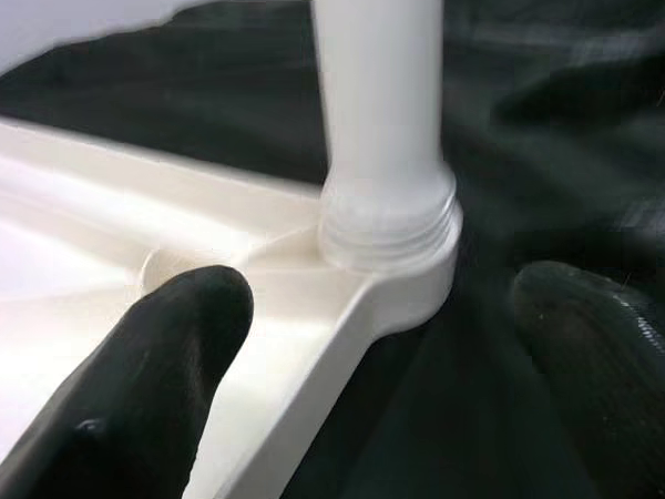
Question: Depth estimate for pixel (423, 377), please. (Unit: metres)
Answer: 0.16 metres.

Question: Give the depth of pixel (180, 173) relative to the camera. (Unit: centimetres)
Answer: 22 centimetres.

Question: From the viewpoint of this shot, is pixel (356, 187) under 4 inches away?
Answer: No.

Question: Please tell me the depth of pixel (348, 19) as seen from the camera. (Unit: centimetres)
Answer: 12 centimetres.

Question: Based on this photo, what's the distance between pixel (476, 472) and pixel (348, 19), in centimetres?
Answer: 14 centimetres.

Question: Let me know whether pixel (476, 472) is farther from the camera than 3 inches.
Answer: Yes.

